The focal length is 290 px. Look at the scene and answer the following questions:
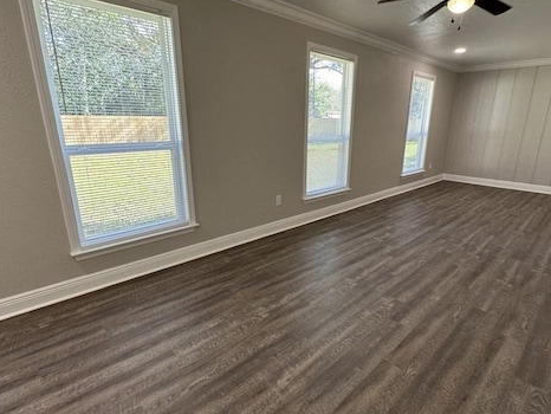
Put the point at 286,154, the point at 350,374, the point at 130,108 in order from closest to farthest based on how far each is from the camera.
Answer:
the point at 350,374
the point at 130,108
the point at 286,154

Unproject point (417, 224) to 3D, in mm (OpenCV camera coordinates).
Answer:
(1945, 234, 3916)

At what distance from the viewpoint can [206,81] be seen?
266 cm

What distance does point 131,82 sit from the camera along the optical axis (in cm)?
230

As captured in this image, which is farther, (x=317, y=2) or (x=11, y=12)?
(x=317, y=2)

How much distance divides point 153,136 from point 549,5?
13.1 ft

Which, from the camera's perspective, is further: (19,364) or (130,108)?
(130,108)

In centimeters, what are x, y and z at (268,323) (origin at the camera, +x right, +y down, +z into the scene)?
(-4, 80, 203)

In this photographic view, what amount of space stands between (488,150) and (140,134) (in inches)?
268

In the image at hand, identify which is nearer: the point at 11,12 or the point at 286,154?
the point at 11,12

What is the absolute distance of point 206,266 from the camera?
9.27 feet

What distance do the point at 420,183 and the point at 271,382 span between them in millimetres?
5689

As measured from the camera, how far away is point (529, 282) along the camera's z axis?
2477 mm

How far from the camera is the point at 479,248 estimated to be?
3.13 metres

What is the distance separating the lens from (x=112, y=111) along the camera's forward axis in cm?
226

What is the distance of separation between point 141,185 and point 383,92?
382 cm

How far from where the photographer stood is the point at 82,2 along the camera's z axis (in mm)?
2043

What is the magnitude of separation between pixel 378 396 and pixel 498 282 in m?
1.77

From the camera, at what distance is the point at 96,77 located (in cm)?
214

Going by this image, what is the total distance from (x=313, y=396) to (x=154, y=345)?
1.02 meters

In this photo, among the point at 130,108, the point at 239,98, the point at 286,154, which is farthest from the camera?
the point at 286,154

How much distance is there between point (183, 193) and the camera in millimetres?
2778

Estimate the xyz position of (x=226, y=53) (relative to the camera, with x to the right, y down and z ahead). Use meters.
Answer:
(-0.45, -1.43, 2.74)
